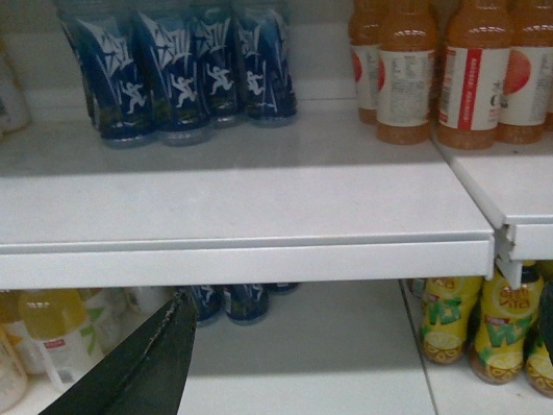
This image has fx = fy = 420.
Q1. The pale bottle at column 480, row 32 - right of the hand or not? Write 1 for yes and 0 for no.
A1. 1

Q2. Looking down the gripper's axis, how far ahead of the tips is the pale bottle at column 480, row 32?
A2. 367 mm

